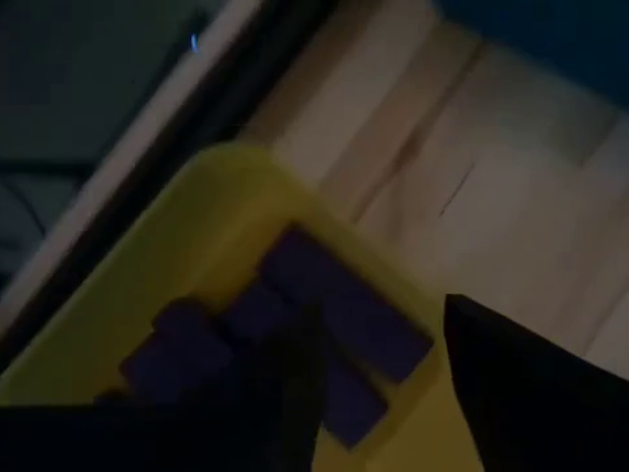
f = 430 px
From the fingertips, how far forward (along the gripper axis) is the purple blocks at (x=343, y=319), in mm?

The purple blocks at (x=343, y=319): 42 millimeters.

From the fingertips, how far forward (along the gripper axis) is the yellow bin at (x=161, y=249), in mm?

The yellow bin at (x=161, y=249): 63 millimeters.

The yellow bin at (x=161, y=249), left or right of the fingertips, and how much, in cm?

Roughly 8.6 centimeters left.

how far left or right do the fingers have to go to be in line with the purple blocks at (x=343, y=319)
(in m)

About 0.012 meters left, I think.

